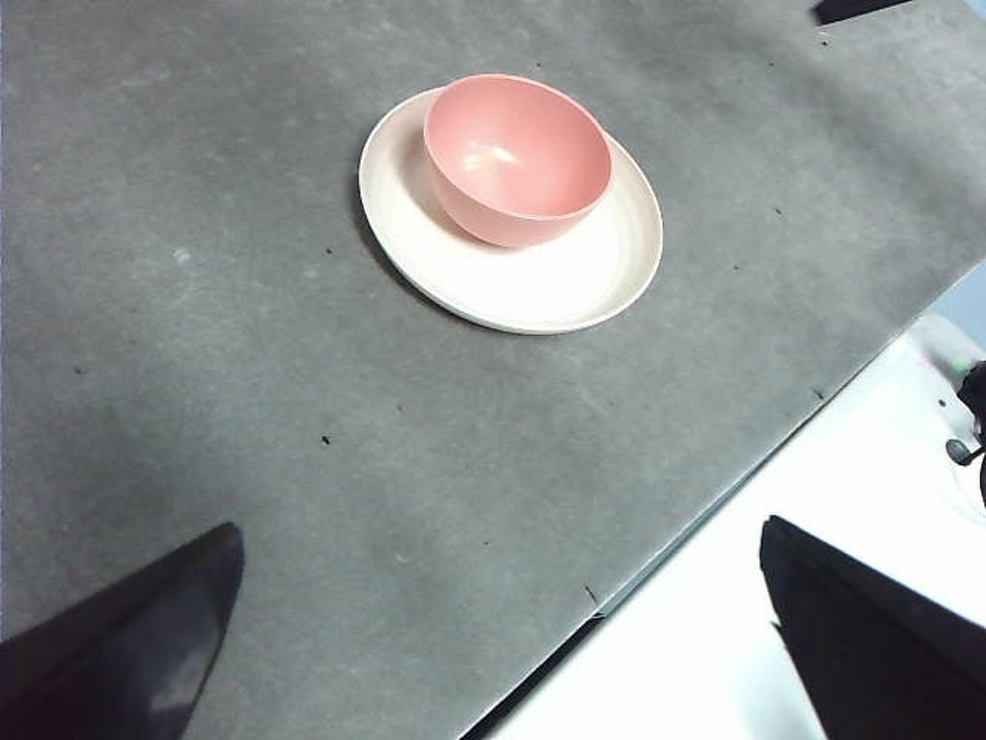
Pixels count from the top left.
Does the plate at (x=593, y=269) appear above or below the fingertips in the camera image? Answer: Above
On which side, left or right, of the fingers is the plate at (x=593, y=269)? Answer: Right
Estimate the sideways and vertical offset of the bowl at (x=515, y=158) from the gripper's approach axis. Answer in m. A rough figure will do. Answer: Right: 0.01 metres, up: 0.04 metres
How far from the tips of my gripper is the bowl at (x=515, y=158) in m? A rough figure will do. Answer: 0.40 metres
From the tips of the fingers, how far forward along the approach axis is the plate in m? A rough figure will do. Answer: 0.35 metres
